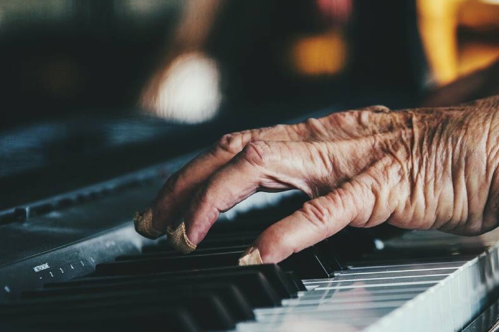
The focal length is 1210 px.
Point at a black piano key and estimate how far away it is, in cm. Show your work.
Position in the image: (235, 276)
Endpoints: (22, 293), (293, 288)
Size in pixels = √((293 − 22)² + (293 − 288)²) = 271 px
True size ≈ 8.5 cm
Distance = focal length × true size / size in pixels = 1210 × 8.5 / 271 = 38.0 cm
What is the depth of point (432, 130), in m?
0.44
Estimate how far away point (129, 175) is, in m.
0.49
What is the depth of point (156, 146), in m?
0.53
